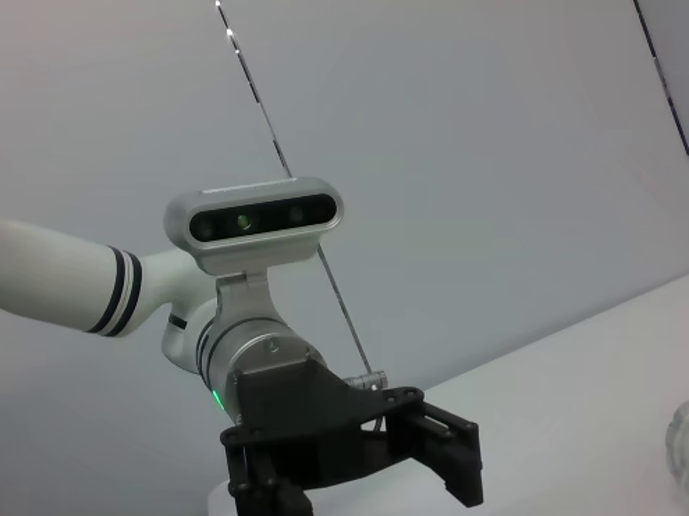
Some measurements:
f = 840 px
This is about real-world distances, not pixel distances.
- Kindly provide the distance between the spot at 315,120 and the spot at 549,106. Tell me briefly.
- My estimate is 245 mm.
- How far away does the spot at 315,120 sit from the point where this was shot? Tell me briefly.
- I'd estimate 859 mm.
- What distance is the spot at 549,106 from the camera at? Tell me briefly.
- 892 mm.
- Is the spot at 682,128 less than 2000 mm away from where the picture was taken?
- yes
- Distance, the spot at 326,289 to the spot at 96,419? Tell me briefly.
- Around 266 mm.
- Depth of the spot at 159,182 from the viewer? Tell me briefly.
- About 832 mm from the camera.
